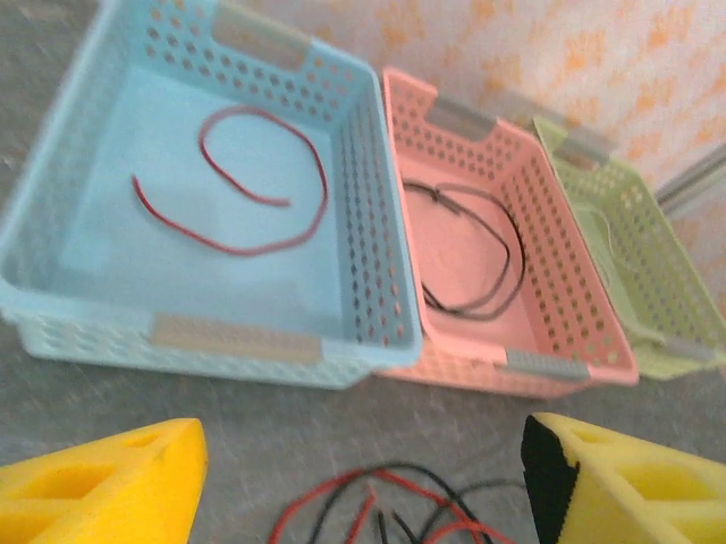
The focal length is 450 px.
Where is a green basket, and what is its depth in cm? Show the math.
Location: (674, 325)
Edge pixels: (597, 150), (693, 371)
Span in pixels = sqrt((693 - 597)^2 + (371 - 150)^2) = 241 px
Physical span: about 29.3 cm
Depth = focal length * physical span / span in pixels = 450 * 29.3 / 241 = 54.7 cm
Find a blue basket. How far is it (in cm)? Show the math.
Location: (104, 286)
Edge pixels: (27, 169), (399, 207)
Span in pixels = sqrt((399 - 27)^2 + (207 - 169)^2) = 374 px
Physical span: about 21.3 cm
Depth = focal length * physical span / span in pixels = 450 * 21.3 / 374 = 25.6 cm
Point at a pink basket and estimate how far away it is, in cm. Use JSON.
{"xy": [558, 342], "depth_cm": 41.5}
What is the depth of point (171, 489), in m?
0.079
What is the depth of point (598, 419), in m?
0.426
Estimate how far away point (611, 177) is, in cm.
61.7
